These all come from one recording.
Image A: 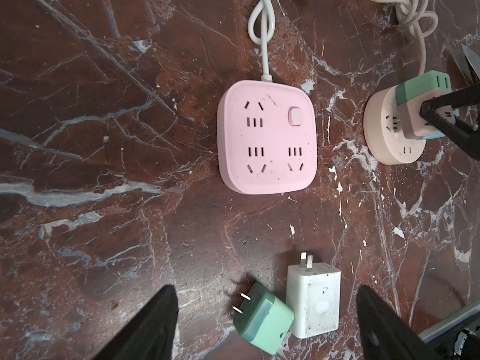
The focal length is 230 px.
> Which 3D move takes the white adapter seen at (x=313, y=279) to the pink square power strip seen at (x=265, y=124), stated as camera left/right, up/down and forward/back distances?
Left: 4.8 centimeters / up: 14.2 centimeters / back: 1.8 centimeters.
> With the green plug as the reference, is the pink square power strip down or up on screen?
Up.
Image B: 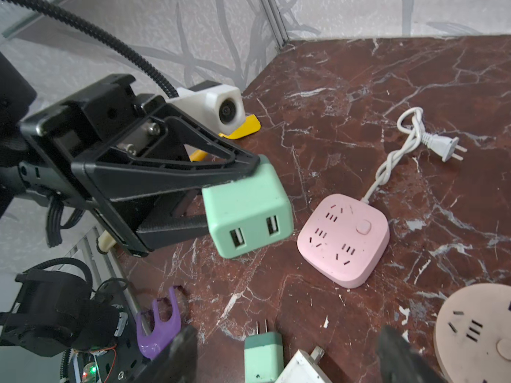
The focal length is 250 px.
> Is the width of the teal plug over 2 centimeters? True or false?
True.
